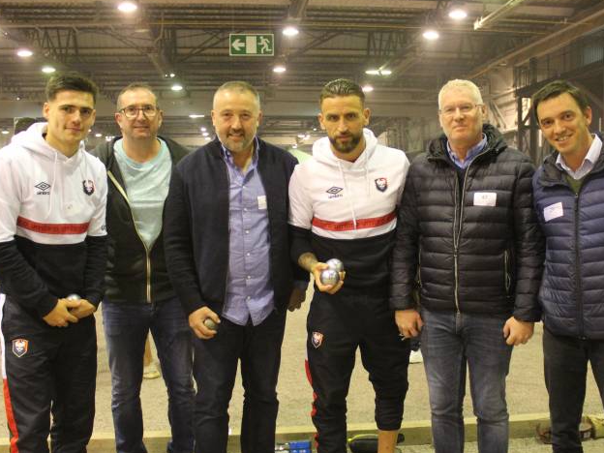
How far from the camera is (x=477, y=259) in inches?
119

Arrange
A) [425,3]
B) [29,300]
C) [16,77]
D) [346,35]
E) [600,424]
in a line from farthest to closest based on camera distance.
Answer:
[16,77], [346,35], [425,3], [600,424], [29,300]

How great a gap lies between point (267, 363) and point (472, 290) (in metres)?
1.18

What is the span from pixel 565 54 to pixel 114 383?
2288 cm

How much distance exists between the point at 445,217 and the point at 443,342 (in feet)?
2.17

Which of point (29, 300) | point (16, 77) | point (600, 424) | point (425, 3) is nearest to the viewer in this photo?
point (29, 300)

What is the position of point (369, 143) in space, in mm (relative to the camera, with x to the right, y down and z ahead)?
(370, -453, 3345)

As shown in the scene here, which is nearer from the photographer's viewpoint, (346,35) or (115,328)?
(115,328)

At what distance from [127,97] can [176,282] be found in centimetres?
111

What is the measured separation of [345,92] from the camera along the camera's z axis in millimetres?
3176

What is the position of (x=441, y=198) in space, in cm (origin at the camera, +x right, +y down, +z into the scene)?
(72, -14, 310)

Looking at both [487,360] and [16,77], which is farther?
[16,77]

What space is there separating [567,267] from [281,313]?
1498 mm

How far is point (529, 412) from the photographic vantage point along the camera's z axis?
15.1ft

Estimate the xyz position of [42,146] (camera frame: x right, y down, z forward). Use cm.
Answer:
(-124, -38, 300)

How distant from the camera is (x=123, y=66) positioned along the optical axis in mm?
23494

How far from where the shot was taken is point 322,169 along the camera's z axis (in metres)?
3.31

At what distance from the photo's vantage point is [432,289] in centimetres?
315

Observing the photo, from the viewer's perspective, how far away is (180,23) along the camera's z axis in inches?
665

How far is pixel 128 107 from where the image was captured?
3.49 m

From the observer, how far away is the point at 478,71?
893 inches

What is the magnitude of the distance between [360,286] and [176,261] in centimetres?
98

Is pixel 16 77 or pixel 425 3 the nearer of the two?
pixel 425 3
